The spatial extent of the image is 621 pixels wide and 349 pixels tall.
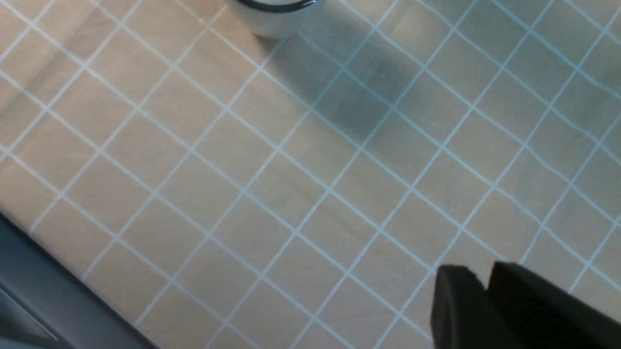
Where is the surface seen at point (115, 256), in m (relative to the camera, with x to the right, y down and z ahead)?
(-0.142, 0.051, 0.307)

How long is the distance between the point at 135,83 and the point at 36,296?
16.3 centimetres

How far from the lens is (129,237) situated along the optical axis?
30.9 centimetres

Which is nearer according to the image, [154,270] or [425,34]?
[154,270]

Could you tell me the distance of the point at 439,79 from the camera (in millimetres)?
338

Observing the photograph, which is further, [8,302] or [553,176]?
[553,176]

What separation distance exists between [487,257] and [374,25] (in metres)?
0.20

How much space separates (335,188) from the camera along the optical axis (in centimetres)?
32.4

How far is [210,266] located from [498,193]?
0.722 ft

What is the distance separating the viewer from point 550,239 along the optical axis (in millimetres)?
335

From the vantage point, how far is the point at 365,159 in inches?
12.90

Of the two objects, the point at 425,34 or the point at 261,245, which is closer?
the point at 261,245

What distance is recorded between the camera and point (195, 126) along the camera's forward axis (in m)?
0.32

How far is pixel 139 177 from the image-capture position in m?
0.31

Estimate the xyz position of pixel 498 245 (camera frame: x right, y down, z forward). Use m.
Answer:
(0.134, 0.047, 0.331)

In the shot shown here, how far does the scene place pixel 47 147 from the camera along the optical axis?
30.9 centimetres

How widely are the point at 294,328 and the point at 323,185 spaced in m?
0.10

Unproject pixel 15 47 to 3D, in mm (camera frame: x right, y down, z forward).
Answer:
(-215, -96, 312)

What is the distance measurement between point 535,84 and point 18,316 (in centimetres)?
41.2

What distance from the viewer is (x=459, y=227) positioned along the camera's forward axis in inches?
12.99

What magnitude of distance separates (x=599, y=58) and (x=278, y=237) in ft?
0.95
